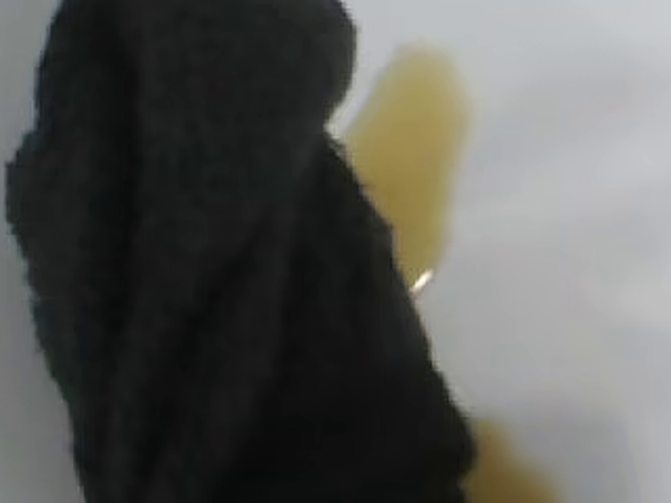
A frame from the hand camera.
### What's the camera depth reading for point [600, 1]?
140 millimeters.

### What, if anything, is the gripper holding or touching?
No gripper can be made out, so it's unclear

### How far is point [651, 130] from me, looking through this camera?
138 millimeters.

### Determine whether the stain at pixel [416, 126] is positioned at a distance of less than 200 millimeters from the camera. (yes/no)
Yes.

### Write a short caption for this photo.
Dark cloth over a pale surface

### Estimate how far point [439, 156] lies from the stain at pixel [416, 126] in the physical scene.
5 millimeters.

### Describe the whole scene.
A dark, crumpled piece of fabric fills much of the left and middle of the view, over a pale, whitish surface. Blurry yellowish patches show beside it, along with a small shiny glint at its edge. The picture is soft and out of focus.

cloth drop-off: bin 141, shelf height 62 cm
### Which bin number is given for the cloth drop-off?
Bin 141

